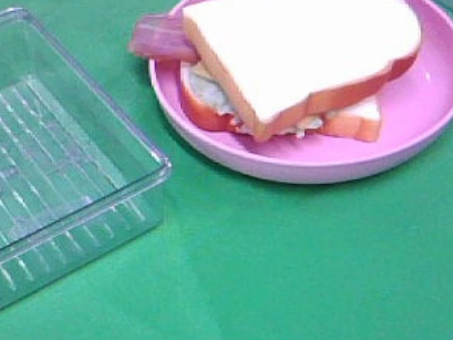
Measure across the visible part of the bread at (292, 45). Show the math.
Physical span ≈ 13.8 cm
Edge pixels: (215, 77), (405, 0)
Apparent span = √((405 - 215)² + (77 - 0)²) = 205 px
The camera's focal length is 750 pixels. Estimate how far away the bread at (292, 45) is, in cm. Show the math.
Depth = focal length · physical span / apparent span = 750 · 13.8 / 205 = 50.5 cm
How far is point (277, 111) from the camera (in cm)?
45.1
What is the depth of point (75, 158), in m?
0.49
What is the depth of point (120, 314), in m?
0.42
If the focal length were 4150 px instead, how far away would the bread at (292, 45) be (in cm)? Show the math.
Depth = focal length · physical span / apparent span = 4150 · 13.8 / 205 = 279.4 cm
